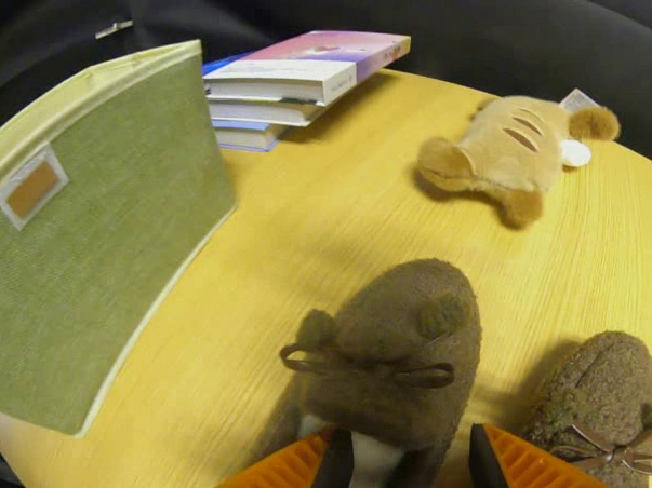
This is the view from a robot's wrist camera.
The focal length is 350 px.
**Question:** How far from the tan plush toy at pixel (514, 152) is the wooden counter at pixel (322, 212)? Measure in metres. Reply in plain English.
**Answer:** As the crow flies, the wooden counter at pixel (322, 212) to the tan plush toy at pixel (514, 152) is 0.169 m.

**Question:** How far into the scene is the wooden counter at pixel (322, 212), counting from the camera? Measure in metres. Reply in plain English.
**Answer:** Along the camera's viewing axis, the wooden counter at pixel (322, 212) is 0.289 m out.

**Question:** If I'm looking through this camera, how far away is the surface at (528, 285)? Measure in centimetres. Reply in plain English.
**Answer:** The camera is separated from the surface at (528, 285) by 21.8 cm.

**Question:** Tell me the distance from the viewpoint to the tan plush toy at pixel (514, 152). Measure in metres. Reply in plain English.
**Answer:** In camera coordinates, the tan plush toy at pixel (514, 152) has a depth of 0.259 m.

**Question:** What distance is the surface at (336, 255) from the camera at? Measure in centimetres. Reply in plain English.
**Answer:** The surface at (336, 255) appears at a camera distance of 25.6 cm.

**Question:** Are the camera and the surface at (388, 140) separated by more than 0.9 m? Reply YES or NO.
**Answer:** NO

